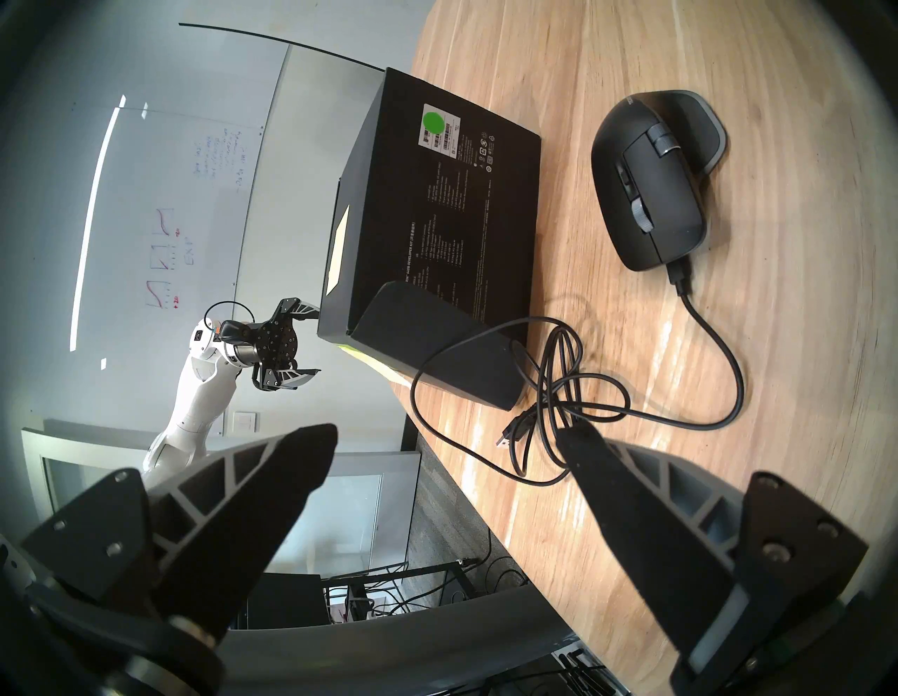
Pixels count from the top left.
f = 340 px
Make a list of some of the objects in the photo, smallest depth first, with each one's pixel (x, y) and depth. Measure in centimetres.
black computer mouse: [650, 153]; 16.0 cm
black cardboard box: [431, 246]; 25.8 cm
whiteboard: [176, 180]; 159.9 cm

